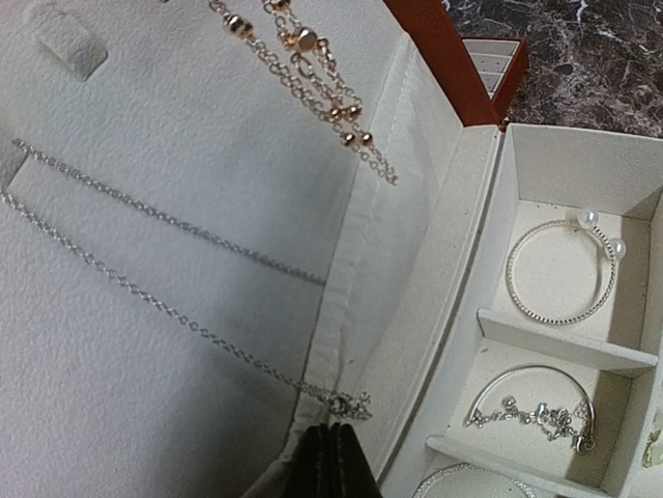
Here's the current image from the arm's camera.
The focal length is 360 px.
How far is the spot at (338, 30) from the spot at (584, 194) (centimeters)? 14.0
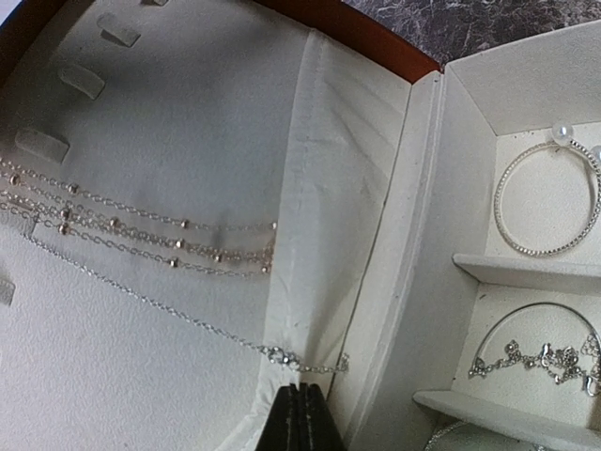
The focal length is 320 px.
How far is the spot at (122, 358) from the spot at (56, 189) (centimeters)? 5.7
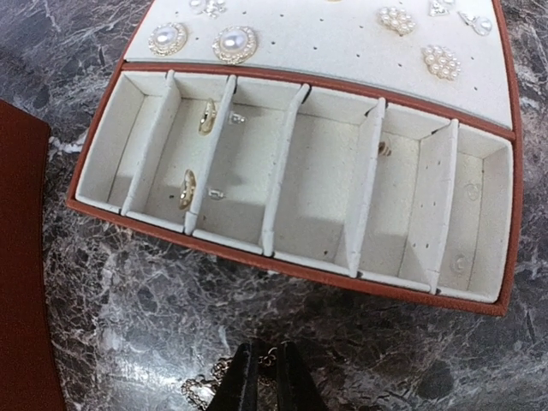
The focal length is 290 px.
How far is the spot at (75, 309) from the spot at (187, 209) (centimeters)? 7.6
